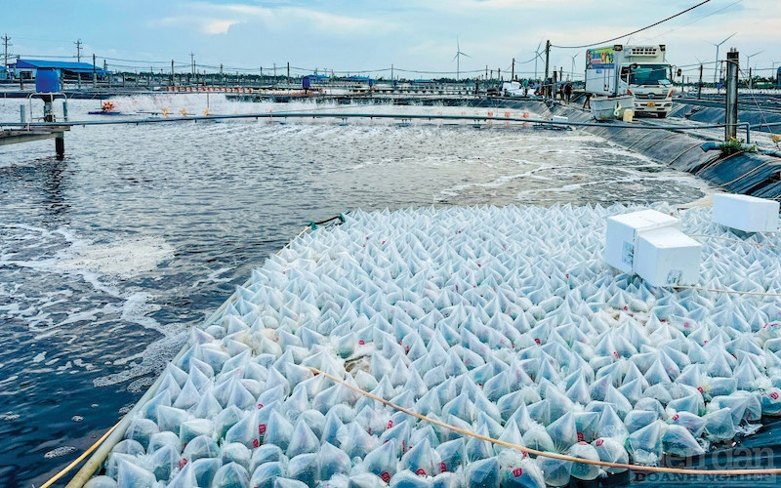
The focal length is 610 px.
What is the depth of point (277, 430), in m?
4.723
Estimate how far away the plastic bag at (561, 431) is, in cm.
477.0
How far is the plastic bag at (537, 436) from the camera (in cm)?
468.0
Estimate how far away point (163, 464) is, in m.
4.480
